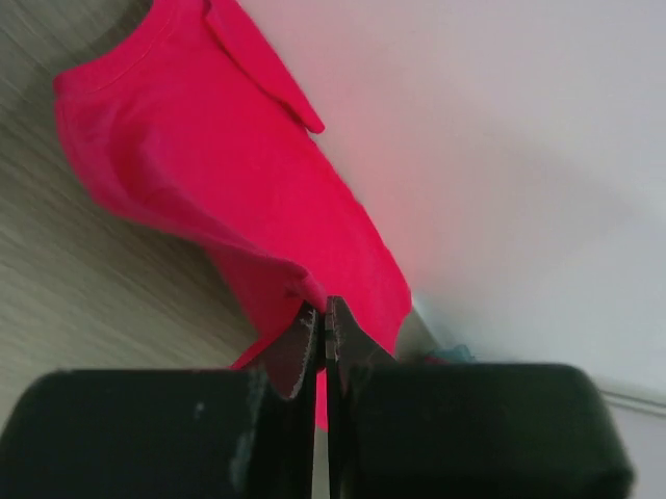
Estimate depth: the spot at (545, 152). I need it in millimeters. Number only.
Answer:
431
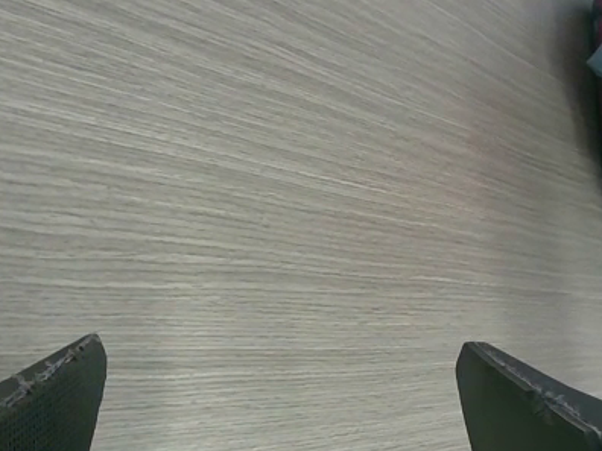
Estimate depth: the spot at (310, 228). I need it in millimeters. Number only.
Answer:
315
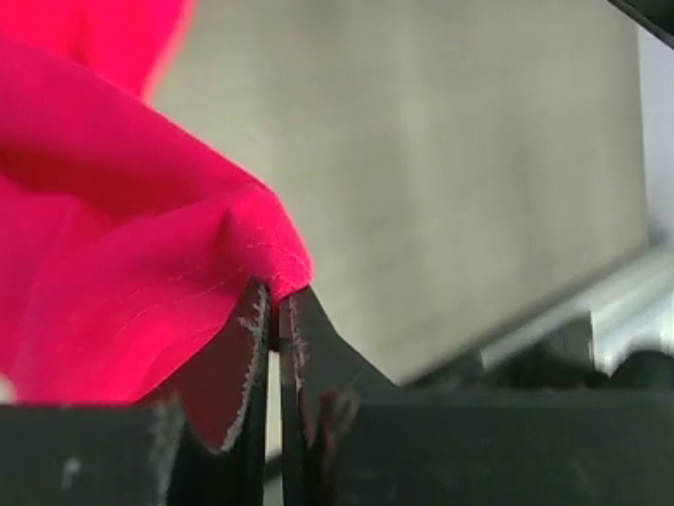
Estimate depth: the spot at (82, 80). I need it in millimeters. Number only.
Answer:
203
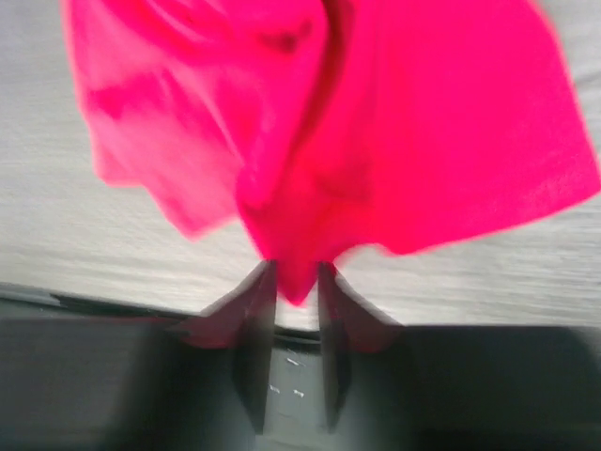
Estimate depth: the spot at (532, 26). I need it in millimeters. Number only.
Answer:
147
